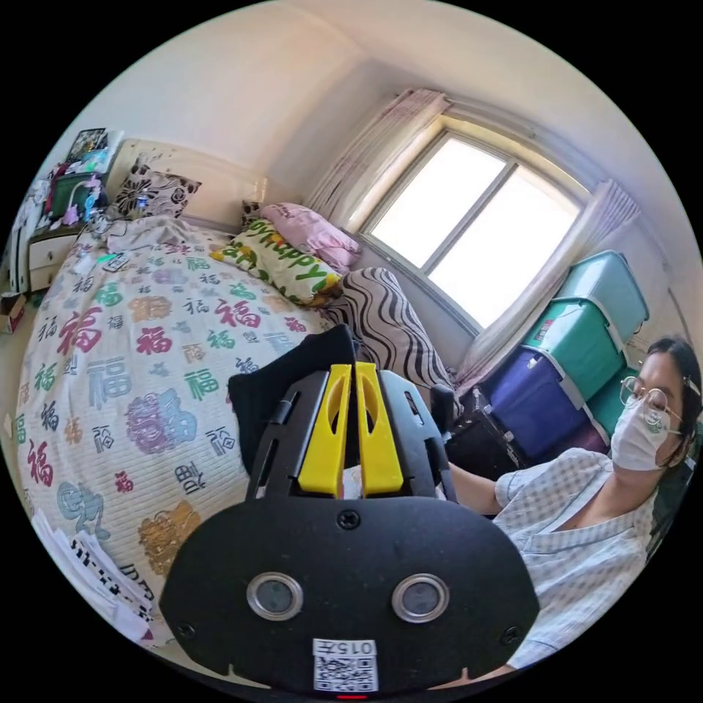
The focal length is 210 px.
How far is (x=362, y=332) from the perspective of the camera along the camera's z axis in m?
1.045

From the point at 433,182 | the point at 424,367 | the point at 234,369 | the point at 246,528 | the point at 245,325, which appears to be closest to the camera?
the point at 246,528

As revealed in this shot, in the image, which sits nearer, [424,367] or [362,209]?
[424,367]

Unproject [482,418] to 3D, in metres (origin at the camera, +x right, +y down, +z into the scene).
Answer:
(0.474, 0.225, 0.662)

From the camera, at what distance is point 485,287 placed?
1.282 m

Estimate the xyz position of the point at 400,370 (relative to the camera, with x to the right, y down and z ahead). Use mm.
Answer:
(203, 54, 915)

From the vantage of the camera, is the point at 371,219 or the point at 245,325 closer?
the point at 245,325

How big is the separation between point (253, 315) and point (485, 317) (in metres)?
1.477

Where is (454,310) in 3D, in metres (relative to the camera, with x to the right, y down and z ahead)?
(0.667, -0.326, 1.278)

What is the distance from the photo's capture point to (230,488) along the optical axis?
0.342m

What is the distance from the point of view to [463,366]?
3.672 feet

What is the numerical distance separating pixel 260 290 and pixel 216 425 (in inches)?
33.09

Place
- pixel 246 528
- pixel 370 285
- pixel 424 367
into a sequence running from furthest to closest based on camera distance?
pixel 370 285
pixel 424 367
pixel 246 528

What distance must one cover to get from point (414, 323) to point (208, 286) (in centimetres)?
103.8

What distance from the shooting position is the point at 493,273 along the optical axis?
4.054 feet

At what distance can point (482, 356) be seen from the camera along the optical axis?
1036mm

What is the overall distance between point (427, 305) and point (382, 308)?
0.424 metres

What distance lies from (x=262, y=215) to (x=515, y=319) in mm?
1935

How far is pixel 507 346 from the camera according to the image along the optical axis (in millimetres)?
932

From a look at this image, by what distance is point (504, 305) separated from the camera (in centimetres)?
122.5

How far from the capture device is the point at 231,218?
4.517 feet

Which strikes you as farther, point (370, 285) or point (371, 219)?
point (371, 219)

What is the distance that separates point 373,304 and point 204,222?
1610mm
